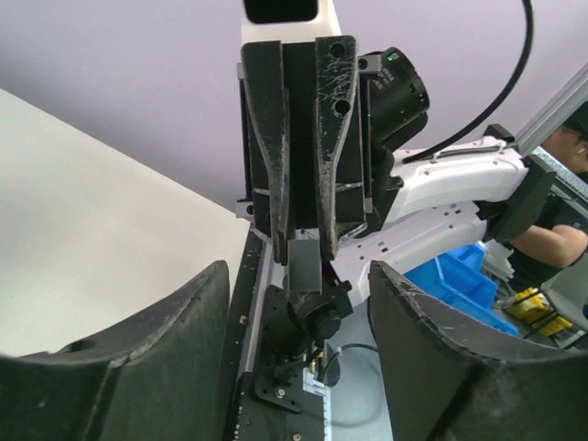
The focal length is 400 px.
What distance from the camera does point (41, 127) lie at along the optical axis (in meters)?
0.63

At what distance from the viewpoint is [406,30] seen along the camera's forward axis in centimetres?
63.7

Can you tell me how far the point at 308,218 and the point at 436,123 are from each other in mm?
598

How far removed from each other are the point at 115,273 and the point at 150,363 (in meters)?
0.47

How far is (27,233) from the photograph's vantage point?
0.47 meters

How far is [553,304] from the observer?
2.71m

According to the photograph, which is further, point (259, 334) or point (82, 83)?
point (82, 83)

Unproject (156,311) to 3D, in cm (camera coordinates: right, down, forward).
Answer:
(-3.3, 2.2, 9.6)

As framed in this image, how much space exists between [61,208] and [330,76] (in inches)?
18.47

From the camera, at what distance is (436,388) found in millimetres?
74

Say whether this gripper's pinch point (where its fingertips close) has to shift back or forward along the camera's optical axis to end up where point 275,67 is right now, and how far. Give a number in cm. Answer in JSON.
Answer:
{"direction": "forward", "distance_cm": 4.9}

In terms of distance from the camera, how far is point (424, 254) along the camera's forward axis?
0.48 m

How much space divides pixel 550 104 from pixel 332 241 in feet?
2.41

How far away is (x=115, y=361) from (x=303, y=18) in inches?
8.61

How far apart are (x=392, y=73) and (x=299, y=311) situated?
0.29m

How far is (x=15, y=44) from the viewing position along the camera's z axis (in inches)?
25.83

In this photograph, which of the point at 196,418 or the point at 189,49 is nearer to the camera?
the point at 196,418

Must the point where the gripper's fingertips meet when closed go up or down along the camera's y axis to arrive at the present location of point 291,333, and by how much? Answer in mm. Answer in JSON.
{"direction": "down", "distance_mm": 129}

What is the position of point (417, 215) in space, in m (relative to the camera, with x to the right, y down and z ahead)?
(0.153, -0.006, 0.485)

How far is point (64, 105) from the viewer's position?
2.316ft

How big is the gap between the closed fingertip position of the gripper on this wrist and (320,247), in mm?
12

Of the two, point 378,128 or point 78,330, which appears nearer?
point 378,128

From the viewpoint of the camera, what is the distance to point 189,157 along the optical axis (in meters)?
0.75

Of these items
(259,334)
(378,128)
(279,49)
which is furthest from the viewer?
(259,334)

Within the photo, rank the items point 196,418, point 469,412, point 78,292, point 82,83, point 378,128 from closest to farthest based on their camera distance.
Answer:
point 469,412, point 196,418, point 378,128, point 78,292, point 82,83

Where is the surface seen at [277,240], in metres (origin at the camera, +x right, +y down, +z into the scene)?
(-0.006, 0.008, 0.153)

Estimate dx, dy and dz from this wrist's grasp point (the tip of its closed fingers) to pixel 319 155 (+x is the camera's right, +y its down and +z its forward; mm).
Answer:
(9, -47, 23)
